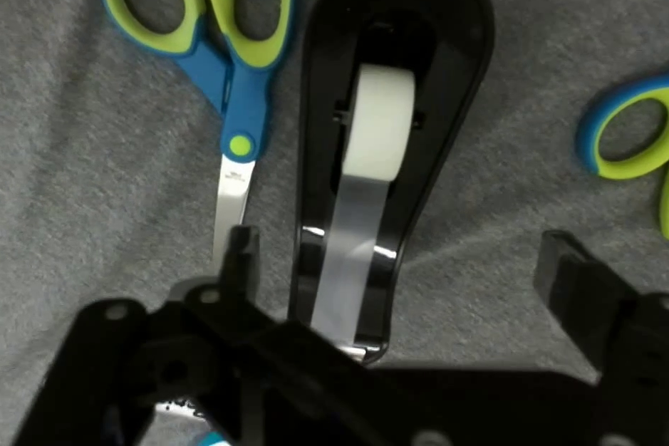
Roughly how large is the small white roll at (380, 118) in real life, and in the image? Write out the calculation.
Real size: about 4.1 cm
Endpoints: (371, 178), (389, 67)
Apparent size = sqrt((389 - 371)^2 + (178 - 67)^2) = 112 px
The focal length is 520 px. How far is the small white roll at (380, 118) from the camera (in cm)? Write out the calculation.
Depth = focal length * real size / apparent size = 520 * 4.1 / 112 = 19.0 cm
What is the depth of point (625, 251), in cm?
27.2
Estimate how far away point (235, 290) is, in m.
0.119
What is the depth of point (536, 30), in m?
0.229
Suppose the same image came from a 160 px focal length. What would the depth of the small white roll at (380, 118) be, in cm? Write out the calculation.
Depth = focal length * real size / apparent size = 160 * 4.1 / 112 = 5.9 cm
